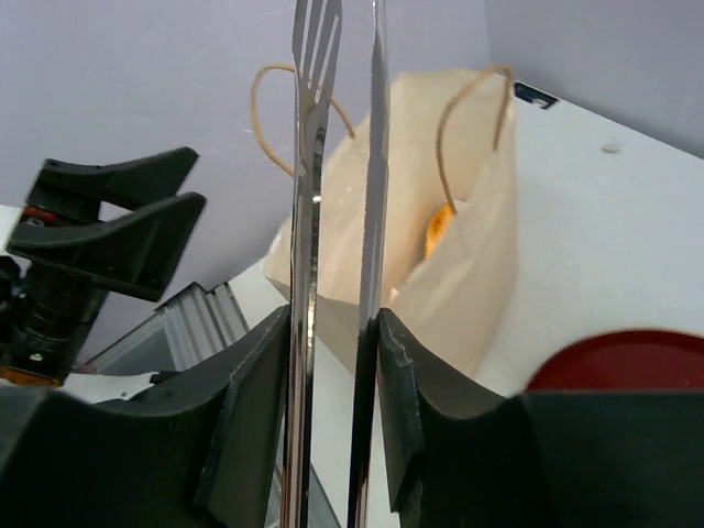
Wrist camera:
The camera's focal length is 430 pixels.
Depth reading at the surface at (674, 160) (meters)? -> 0.63 m.
Along the viewing direction, how far away is the surface at (581, 343) (meters)? -> 0.51 m.
the depth at the surface at (107, 468) (meters)? -> 0.04 m.
